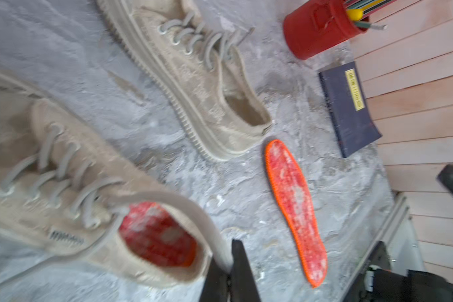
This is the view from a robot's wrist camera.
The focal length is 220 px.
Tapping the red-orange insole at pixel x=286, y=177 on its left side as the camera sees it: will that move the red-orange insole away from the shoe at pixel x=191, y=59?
yes
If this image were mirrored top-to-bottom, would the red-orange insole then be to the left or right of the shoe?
right
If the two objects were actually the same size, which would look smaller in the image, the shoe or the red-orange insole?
the red-orange insole
